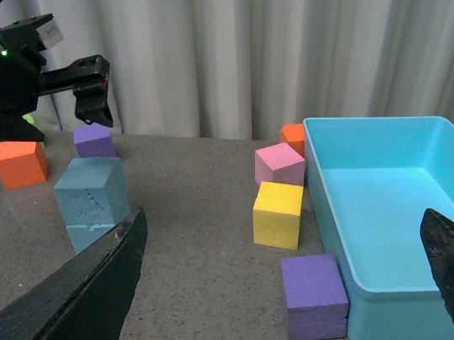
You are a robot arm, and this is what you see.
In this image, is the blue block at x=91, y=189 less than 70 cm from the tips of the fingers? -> Yes
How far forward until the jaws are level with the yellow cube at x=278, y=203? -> 25.4 cm
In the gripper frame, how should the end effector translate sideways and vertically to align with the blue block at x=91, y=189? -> Left: 18.5 cm, down: 16.1 cm
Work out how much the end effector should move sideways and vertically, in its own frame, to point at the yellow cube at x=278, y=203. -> Right: 2.7 cm, down: 21.1 cm
